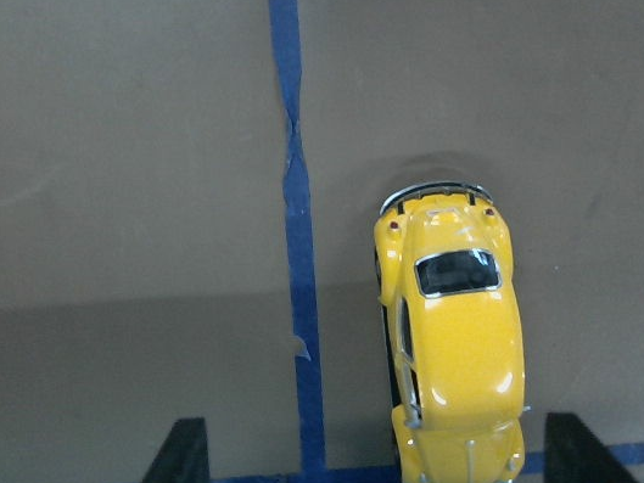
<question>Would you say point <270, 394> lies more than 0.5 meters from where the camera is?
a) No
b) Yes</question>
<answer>a</answer>
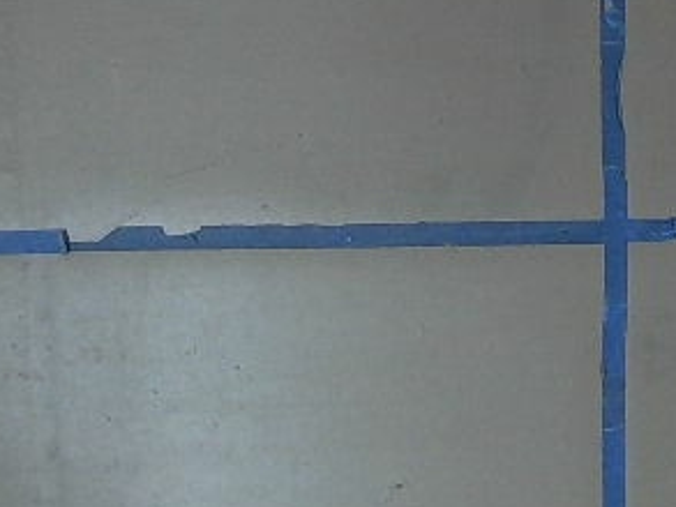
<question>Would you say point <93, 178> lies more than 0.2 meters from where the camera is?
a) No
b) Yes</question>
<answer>b</answer>
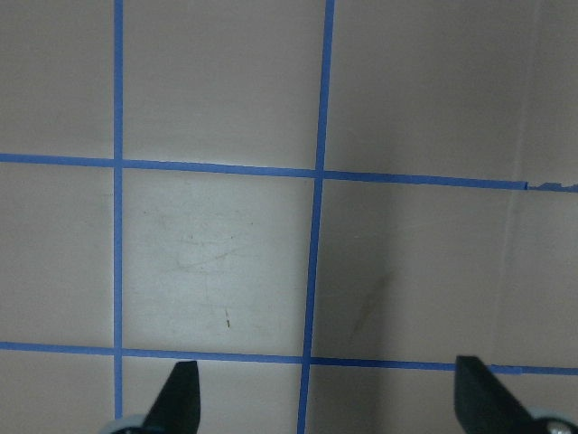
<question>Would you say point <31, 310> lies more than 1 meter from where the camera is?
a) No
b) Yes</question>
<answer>a</answer>
